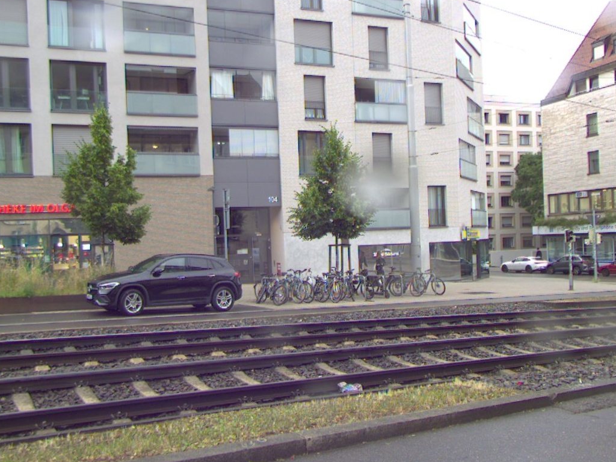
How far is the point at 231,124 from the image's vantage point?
30376 millimetres

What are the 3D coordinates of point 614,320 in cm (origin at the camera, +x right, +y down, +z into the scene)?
(630, 179, 1266)

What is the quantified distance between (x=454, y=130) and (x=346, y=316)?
25.7m

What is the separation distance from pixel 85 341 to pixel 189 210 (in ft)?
65.1

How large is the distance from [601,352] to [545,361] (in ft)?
4.21

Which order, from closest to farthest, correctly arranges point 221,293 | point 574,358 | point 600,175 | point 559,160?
1. point 574,358
2. point 221,293
3. point 600,175
4. point 559,160

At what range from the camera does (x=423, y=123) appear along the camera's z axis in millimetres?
34621

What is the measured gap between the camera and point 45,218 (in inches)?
1041

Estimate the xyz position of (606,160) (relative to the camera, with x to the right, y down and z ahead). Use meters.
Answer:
(24.76, -5.61, 51.33)

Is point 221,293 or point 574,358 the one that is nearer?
point 574,358

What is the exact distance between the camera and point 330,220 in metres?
23.5

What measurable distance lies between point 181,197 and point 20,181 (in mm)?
7386

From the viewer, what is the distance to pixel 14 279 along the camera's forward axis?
16545mm

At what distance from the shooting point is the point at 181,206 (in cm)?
2901

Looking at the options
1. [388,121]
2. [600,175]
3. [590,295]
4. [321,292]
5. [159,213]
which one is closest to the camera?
[590,295]

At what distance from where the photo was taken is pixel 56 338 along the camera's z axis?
940cm

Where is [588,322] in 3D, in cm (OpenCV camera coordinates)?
(548, 173, 1203)

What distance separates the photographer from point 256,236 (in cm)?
3516

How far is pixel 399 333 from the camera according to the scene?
1124 centimetres

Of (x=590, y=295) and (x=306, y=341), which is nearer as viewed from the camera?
(x=306, y=341)

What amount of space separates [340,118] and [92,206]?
1654 cm

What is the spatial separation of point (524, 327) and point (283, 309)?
6165 millimetres

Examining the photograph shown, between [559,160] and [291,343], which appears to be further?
[559,160]
